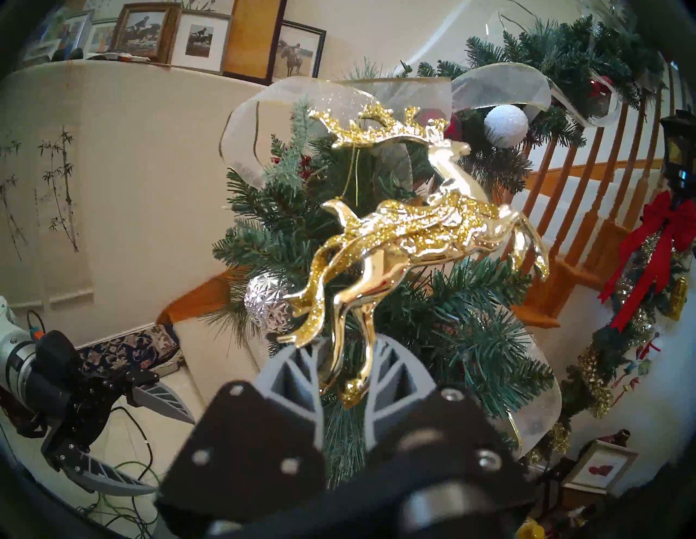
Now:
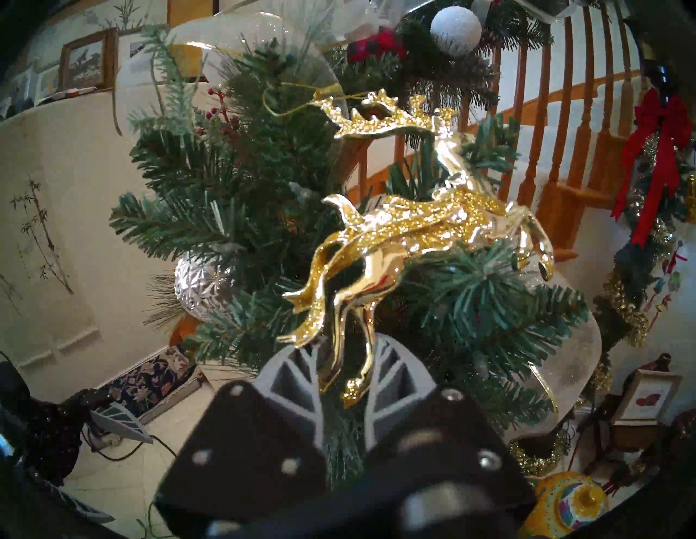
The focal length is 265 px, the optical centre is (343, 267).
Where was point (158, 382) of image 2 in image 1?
[138, 356]
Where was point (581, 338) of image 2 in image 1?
[547, 399]
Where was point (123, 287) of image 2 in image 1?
[128, 258]
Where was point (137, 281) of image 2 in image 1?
[143, 254]
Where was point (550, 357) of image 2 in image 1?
[522, 408]
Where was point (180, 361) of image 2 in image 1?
[165, 341]
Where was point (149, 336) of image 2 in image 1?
[140, 310]
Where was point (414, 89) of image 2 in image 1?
hidden
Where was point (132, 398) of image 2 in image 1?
[110, 366]
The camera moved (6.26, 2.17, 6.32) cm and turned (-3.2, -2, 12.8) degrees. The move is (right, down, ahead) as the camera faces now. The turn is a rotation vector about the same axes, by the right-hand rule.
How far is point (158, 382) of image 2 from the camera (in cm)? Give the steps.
In image 1: (138, 356)
Lens distortion: too large to triangulate
Depth ≈ 126.7 cm
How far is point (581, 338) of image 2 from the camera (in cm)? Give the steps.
In image 1: (547, 399)
Lens distortion: too large to triangulate
Depth ≈ 15.4 cm
